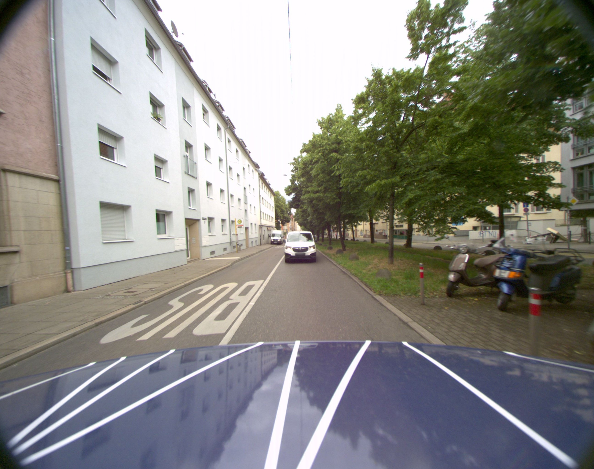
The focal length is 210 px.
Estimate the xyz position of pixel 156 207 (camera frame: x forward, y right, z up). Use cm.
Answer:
(1003, -681, 143)

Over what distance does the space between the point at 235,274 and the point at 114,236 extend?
4815mm

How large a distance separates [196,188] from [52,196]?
26.8 ft

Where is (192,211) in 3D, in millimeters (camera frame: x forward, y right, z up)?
(13370, -6792, 1629)

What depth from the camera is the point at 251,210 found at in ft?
101

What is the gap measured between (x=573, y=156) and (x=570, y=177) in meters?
1.35

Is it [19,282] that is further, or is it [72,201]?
[72,201]

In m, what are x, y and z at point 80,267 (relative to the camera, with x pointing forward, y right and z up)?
(6.45, -6.73, -0.93)

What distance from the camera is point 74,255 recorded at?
20.8 feet

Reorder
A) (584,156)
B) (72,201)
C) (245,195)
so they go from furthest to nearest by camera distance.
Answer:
1. (245,195)
2. (584,156)
3. (72,201)

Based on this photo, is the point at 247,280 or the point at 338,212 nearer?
the point at 247,280

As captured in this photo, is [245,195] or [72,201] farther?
[245,195]

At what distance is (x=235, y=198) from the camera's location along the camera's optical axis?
22.8m

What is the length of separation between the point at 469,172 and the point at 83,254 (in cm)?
1219

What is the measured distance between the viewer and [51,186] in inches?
241

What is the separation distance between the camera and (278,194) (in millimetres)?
60220

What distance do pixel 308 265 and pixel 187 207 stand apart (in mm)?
8236

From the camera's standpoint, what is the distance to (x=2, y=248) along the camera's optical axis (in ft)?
16.8

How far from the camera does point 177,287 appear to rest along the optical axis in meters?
7.31

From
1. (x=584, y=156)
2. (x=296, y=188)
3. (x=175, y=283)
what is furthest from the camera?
(x=296, y=188)

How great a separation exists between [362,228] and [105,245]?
60682mm

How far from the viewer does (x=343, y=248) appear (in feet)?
52.7

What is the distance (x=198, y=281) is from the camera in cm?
835
